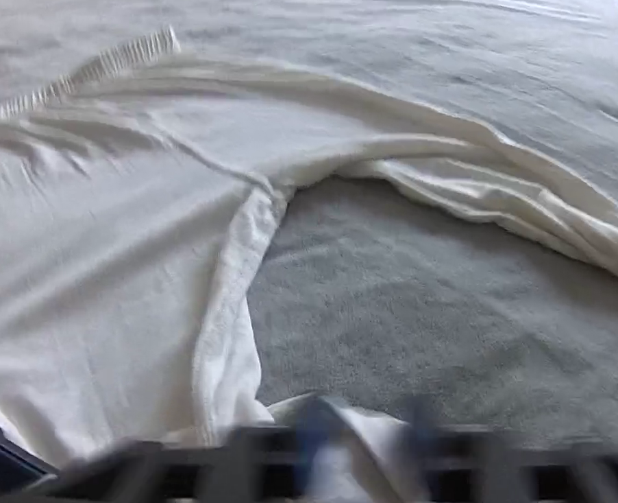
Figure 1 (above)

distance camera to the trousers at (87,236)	9 in.
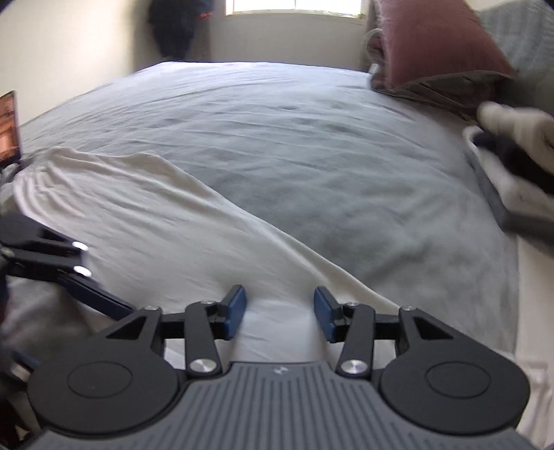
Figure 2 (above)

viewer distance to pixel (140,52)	68 in.
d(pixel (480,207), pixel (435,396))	13 in.
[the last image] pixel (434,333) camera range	3 in.
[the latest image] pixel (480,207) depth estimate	10 in.
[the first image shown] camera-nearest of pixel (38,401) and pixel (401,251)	Pixel (38,401).
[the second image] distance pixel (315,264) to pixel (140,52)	105 in.
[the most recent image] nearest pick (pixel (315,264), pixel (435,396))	Pixel (435,396).
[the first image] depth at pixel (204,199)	10 in.
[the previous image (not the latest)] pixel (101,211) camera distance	10 in.
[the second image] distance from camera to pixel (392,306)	6 in.
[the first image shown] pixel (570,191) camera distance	10 in.
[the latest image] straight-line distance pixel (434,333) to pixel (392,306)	3 in.
